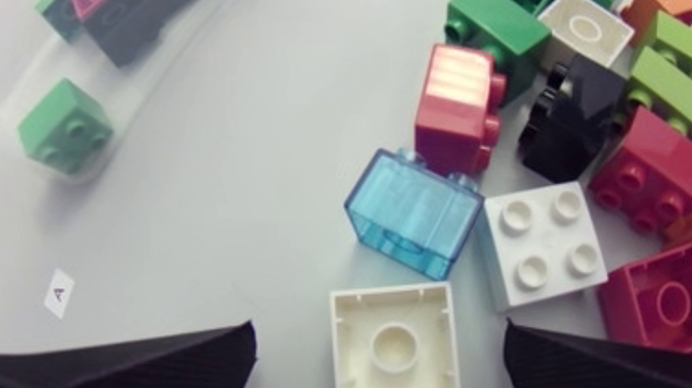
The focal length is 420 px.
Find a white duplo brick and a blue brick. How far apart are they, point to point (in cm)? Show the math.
White duplo brick: pixel (394, 348), depth ≈ 10.5 cm
Blue brick: pixel (415, 212), depth ≈ 10.3 cm
Gap in the image plane ≈ 3.5 cm
Depth gap = 10.5 − 10.3 = 0.2 cm
Total distance = √(gap in the image plane² + depth gap²) = √(3.5² + 0.2²) = 3.5 cm
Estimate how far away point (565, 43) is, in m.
0.125
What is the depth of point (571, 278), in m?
0.106
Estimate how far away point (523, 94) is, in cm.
14.7
